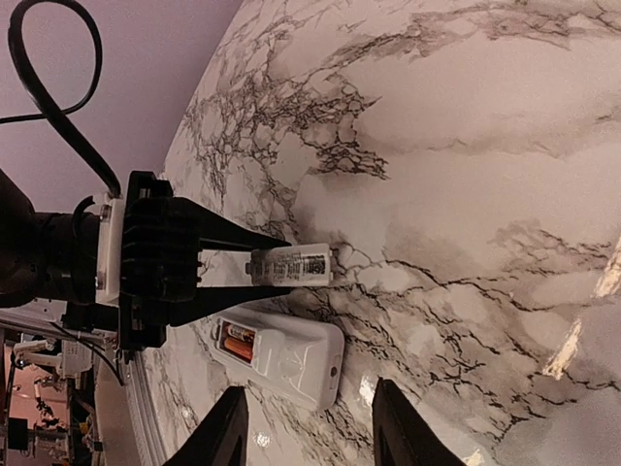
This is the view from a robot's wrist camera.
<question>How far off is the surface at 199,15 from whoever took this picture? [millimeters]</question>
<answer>about 595 mm</answer>
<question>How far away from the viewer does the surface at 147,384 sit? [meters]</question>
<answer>about 0.415 m</answer>
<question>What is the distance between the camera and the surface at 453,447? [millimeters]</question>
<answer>about 111 mm</answer>
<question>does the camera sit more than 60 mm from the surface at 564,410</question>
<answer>yes</answer>
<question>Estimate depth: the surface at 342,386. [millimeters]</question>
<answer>about 166 mm</answer>
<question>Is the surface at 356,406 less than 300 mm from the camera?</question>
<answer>yes</answer>
